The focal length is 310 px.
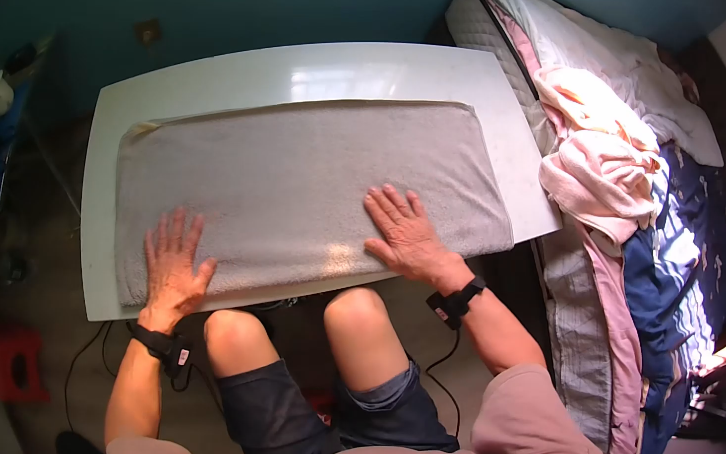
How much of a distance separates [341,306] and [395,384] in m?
0.15

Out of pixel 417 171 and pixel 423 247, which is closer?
pixel 423 247

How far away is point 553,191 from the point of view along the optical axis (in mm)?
544

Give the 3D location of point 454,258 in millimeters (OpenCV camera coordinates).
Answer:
(136, 48, 439)

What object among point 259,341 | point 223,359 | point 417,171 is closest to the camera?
point 223,359

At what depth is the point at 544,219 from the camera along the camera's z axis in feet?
1.84

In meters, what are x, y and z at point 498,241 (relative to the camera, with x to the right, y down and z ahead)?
(0.243, 0.028, 0.510)

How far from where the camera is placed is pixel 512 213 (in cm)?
54.8

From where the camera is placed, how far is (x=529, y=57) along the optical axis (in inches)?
22.24

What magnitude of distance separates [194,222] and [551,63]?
80.2 centimetres

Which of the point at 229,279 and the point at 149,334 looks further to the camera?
the point at 229,279

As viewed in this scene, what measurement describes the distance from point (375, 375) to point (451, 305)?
0.505 feet

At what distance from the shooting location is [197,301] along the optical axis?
381 mm

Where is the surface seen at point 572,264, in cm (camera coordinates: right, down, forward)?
(46.0, 8.8, 55.1)

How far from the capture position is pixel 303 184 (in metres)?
0.47

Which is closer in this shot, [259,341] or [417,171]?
[259,341]

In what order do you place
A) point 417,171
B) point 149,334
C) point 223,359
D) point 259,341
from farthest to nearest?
point 417,171, point 259,341, point 223,359, point 149,334

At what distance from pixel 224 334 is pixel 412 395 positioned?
29.5 centimetres

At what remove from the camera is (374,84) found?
1.48 m

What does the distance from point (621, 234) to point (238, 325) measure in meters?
0.70

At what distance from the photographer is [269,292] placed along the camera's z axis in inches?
16.58

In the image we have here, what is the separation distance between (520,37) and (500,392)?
2.470ft

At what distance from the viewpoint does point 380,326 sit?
425 mm
